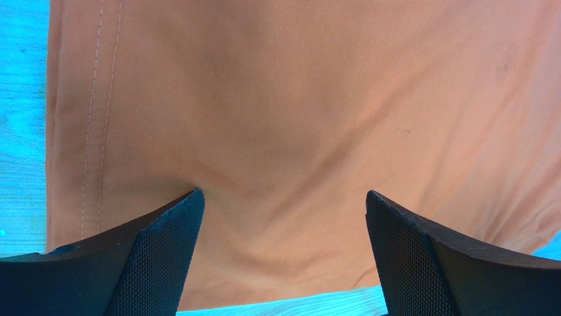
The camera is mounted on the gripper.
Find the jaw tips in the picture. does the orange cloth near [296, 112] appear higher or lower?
Higher.
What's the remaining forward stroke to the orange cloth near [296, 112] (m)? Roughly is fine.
0.04 m.
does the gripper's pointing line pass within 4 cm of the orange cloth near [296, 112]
Yes.
